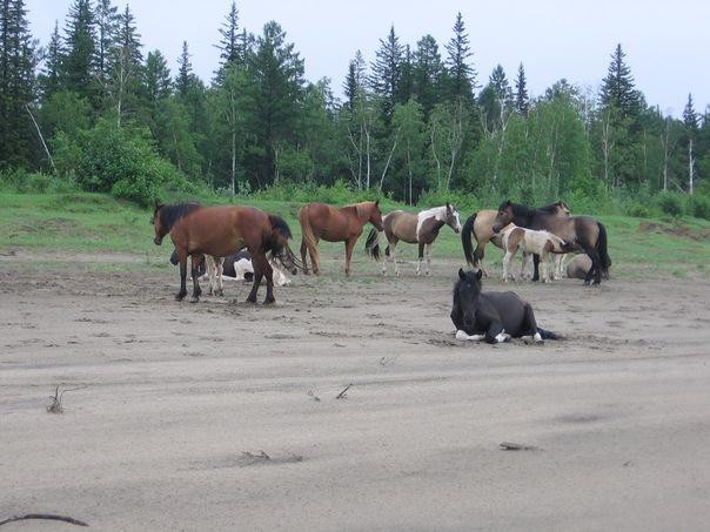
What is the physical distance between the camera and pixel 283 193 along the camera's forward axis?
42.2 meters

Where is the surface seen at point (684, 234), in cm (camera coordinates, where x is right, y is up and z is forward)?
(1349, 130, 3956)

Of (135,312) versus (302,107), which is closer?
(135,312)

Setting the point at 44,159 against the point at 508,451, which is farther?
the point at 44,159

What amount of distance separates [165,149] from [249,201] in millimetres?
35590

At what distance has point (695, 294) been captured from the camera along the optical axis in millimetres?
20469

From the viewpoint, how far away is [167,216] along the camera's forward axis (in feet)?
54.1

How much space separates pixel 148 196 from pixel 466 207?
19.0m

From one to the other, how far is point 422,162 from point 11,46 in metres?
31.2

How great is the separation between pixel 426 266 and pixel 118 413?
19605 mm

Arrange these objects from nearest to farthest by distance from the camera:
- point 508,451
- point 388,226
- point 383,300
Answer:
point 508,451, point 383,300, point 388,226

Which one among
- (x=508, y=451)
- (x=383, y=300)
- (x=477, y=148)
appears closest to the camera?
(x=508, y=451)

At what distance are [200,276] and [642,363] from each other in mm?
10850

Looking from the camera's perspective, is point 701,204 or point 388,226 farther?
point 701,204

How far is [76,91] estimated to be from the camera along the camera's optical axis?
73.2 m

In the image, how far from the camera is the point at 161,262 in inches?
902

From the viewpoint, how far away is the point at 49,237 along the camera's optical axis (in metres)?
25.8

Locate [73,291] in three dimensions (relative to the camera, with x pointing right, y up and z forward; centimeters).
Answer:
(-467, -43, 1605)

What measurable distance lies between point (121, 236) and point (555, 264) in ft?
39.1

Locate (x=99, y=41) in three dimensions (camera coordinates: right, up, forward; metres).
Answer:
(-19.96, 17.53, 75.50)

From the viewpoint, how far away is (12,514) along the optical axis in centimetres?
481

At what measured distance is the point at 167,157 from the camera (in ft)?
215

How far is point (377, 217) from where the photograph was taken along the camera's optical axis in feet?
80.6
